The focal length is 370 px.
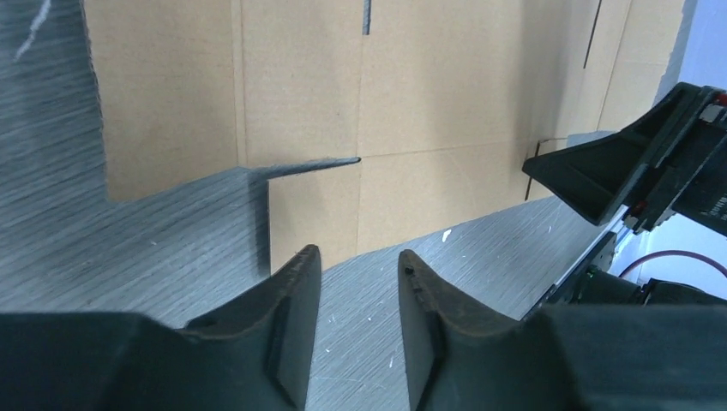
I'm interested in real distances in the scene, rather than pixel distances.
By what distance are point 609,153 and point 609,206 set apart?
3.8 cm

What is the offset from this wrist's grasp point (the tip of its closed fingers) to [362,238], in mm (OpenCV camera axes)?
(2, 0, 69)

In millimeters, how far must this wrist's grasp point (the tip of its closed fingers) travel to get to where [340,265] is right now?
69

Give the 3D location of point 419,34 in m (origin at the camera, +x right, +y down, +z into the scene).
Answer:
(0.030, -0.094, 0.199)

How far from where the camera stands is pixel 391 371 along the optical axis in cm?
28.3

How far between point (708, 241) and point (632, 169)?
1.931ft

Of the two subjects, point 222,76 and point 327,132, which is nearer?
point 222,76

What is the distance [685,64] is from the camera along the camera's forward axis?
1.722 feet

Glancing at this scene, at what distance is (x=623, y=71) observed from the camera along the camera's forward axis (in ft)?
1.264

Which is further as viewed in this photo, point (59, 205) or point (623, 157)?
point (623, 157)

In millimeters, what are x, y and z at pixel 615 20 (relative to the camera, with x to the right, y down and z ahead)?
(236, -175, 343)

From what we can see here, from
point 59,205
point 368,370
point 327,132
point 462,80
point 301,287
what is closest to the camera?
point 301,287

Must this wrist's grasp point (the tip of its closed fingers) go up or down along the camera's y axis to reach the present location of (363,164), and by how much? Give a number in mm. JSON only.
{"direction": "up", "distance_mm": 41}

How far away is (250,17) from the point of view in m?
0.143

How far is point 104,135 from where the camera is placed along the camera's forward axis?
0.125m

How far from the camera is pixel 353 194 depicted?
20.4 centimetres

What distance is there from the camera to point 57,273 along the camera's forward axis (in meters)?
0.128

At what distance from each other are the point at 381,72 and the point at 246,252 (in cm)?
11.3

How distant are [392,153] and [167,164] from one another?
0.117m

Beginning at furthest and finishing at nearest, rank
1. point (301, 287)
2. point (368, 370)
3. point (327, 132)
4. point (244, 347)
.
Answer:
point (368, 370), point (327, 132), point (301, 287), point (244, 347)

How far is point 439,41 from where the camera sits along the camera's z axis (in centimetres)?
21.0

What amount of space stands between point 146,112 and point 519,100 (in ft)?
0.822

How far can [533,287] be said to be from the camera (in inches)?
16.43

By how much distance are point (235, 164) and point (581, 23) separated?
31.0cm

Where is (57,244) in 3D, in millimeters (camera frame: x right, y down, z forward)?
(-105, 13, 126)

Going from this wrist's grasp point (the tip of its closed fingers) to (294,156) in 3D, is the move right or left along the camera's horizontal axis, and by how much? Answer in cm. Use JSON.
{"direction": "left", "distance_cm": 3.0}

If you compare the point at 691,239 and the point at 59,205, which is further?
the point at 691,239
